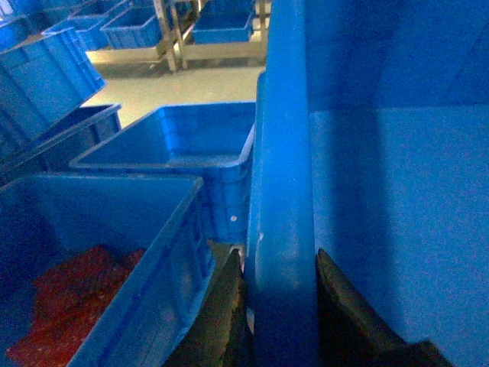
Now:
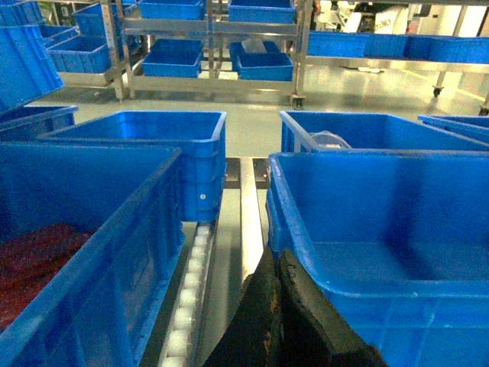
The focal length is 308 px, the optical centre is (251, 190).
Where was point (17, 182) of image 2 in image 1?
[58, 209]
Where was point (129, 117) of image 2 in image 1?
[169, 112]
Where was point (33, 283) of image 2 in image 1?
[65, 326]
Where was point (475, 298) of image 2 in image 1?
out of view
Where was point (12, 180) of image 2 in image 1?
[53, 207]
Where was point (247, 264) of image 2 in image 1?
hidden
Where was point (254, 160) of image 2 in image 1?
hidden
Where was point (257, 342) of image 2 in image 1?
on the gripper
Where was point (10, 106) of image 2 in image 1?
[54, 121]
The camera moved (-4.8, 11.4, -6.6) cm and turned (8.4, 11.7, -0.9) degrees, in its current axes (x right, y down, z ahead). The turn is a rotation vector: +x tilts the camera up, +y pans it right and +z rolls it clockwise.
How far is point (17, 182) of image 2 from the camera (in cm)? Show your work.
Same point in image 1: (58, 209)
Lens distortion: small
With the camera's turn undone = (58, 209) rotated by (-8.4, -11.7, 0.9) degrees = (-51, 259)
Disparity in y = 259 - 182 = 77 px
Pixels from centre = 259 - 190 = 69 px
Depth = (focal length · move down - pixels from centre · move ahead) / disparity = (308 · 11.4 - 69 · (-6.6)) / 77 = (3511.2 - (-455.4)) / 77 = 3966.6 / 77 = 51.5 cm
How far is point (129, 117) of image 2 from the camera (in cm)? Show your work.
Same point in image 1: (169, 112)
Lens distortion: small
With the camera's turn undone = (169, 112) rotated by (-8.4, -11.7, 0.9) degrees = (101, 153)
Disparity in y = 153 - 117 = 36 px
Pixels from centre = 153 - 190 = -37 px
Depth = (focal length · move down - pixels from centre · move ahead) / disparity = (308 · 11.4 - (-37) · (-6.6)) / 36 = (3511.2 - 244.2) / 36 = 3267 / 36 = 90.8 cm
